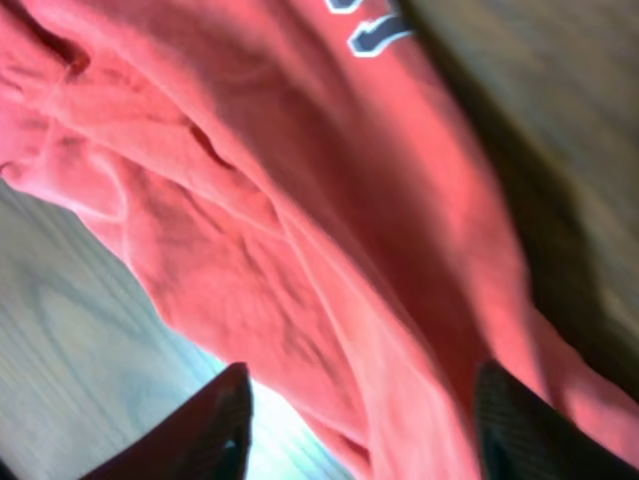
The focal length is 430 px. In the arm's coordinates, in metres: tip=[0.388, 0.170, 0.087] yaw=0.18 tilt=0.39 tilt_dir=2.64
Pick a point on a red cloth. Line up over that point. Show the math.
Red cloth: pixel (261, 159)
Where the gripper would land: (418, 297)
Error right in the picture ≈ -0.059 m
Error up in the picture ≈ 0.050 m
Picture right, in the arm's axes = (cos(yaw), sin(yaw)) = (cos(0.18), sin(0.18)) = (0.984, 0.179)
Picture up, in the arm's axes = (-sin(yaw), cos(yaw)) = (-0.179, 0.984)
Move = error right × picture right + error up × picture up = -0.059 × (0.984, 0.179) + 0.050 × (-0.179, 0.984) = (-0.067, 0.039) m
New position = tip + move = (0.388, 0.170) + (-0.067, 0.039) = (0.321, 0.209) m
Distance to move = √((-0.067)² + 0.039²) = 0.078 m
Lined up before moving (within 0.02 m)? 0.078 ≥ 0.02, so no
